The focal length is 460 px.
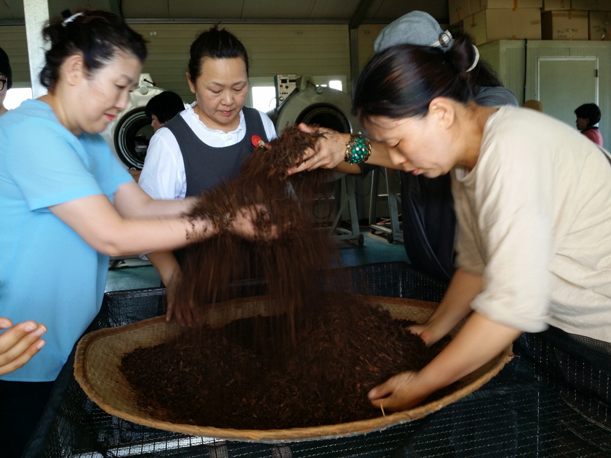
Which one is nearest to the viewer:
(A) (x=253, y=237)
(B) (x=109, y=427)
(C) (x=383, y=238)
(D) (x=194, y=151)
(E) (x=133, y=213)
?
(B) (x=109, y=427)

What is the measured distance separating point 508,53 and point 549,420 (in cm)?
544

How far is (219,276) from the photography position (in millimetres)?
1105

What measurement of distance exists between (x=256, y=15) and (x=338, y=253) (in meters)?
5.57

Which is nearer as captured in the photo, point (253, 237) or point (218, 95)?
point (253, 237)

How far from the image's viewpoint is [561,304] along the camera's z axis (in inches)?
34.6

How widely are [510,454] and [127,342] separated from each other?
88 cm

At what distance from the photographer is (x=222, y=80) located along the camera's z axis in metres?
1.57

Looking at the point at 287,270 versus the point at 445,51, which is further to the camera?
the point at 287,270

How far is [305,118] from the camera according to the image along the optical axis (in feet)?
16.9

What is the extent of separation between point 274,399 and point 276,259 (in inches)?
13.4

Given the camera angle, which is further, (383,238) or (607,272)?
(383,238)

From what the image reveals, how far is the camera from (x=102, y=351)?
1.03 m

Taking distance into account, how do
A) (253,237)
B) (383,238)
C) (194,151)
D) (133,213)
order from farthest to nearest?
(383,238), (194,151), (133,213), (253,237)

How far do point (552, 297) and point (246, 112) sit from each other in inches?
50.7

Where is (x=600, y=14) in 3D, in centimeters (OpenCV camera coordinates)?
(363, -264, 561)

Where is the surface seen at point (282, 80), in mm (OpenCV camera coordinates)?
(-271, -1781, 5461)

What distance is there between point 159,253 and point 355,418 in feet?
3.08

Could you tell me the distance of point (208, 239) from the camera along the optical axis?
3.51ft

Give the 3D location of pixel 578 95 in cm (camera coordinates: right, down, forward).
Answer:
(341, -168, 571)

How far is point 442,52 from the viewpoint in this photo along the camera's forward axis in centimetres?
93

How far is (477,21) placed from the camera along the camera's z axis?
17.9ft

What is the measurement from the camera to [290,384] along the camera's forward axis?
919 mm
